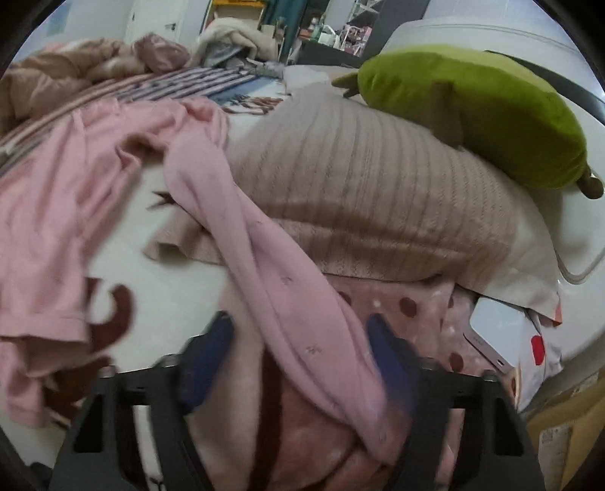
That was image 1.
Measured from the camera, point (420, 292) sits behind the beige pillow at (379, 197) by 22 mm.
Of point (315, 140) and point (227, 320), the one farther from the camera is point (315, 140).
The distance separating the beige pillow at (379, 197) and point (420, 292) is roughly 83 mm.
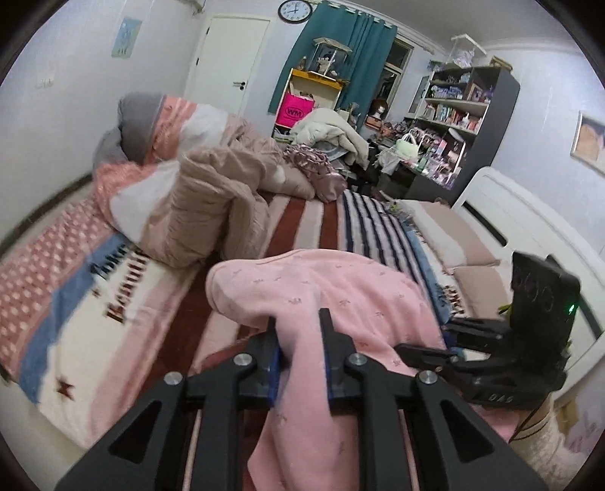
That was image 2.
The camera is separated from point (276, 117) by 2331 mm.
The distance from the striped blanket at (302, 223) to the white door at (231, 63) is 2804 mm.
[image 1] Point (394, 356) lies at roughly 81 mm from the camera.
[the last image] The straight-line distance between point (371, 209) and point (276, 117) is 1861 mm.
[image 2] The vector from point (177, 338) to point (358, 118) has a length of 2908 mm.
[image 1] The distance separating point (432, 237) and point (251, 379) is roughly 146 mm.
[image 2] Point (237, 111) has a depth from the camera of 2513 mm.
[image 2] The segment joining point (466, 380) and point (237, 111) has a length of 3228 mm.
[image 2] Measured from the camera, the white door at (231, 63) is 2096 mm away.
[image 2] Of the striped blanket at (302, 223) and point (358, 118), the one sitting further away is point (358, 118).
